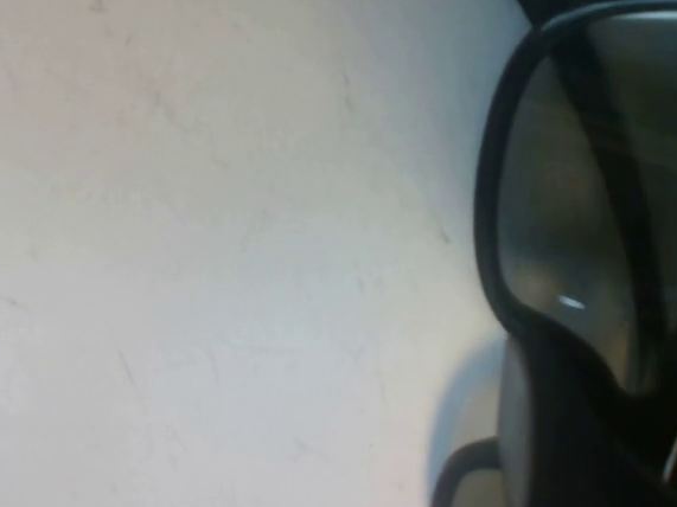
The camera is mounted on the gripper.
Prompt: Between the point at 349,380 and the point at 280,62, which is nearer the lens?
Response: point at 280,62

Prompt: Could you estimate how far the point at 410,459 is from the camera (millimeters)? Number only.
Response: 162

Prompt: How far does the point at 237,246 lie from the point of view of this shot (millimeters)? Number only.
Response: 143

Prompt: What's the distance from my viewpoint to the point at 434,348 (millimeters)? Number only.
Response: 151

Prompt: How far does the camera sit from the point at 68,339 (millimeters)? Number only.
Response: 156

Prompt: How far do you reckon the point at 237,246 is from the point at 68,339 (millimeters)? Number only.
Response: 45

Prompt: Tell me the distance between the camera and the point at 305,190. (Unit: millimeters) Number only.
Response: 137

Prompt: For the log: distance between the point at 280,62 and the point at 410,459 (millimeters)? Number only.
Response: 91

